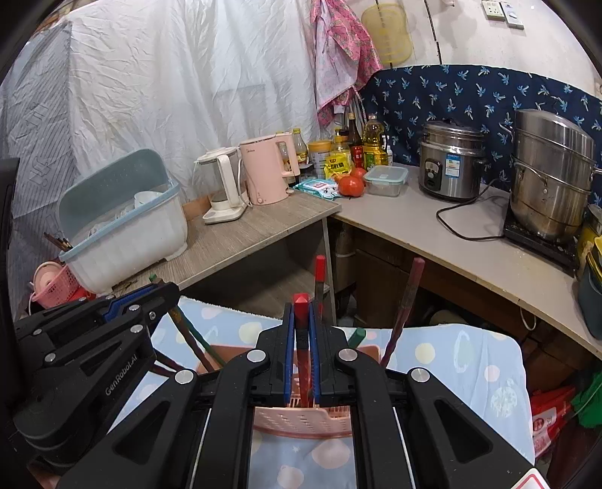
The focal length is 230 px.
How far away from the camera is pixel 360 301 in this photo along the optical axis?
1.058 m

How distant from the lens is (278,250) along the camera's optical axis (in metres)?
1.097

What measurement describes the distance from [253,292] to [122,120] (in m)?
0.843

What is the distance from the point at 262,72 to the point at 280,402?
3.460 ft

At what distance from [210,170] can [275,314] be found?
0.598 m

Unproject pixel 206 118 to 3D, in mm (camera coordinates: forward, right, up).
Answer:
(681, -341, 479)

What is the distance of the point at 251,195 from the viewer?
79.1cm

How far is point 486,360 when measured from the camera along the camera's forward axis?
0.830ft

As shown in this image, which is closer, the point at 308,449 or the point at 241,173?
the point at 308,449

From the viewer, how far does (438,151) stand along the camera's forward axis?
1.970ft

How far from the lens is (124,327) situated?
3.25 inches

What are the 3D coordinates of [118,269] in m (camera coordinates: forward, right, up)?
(0.474, -0.487, -0.043)

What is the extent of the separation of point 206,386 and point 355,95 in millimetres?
1269

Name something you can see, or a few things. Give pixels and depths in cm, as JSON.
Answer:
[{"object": "pink basket", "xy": [301, 418], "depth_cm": 18.3}, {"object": "red-tipped chopstick", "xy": [301, 331], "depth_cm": 11.3}]

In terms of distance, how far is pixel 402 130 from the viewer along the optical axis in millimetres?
977

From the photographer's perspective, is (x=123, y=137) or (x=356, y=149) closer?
(x=123, y=137)

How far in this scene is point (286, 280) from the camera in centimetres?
97.7

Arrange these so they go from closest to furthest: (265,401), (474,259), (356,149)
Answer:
1. (265,401)
2. (474,259)
3. (356,149)
